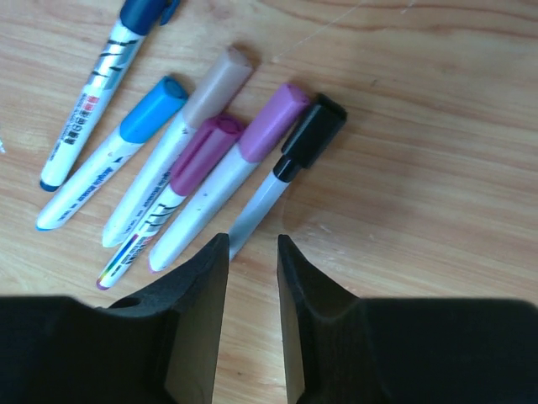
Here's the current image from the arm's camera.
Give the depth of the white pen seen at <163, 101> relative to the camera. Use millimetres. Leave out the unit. 121
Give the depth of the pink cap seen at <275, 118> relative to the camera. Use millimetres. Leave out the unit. 115
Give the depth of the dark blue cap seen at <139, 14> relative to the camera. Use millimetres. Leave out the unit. 107
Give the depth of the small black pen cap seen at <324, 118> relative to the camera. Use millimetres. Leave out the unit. 110
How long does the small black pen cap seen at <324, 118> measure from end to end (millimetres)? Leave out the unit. 34
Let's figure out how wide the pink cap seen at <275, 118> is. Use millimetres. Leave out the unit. 12
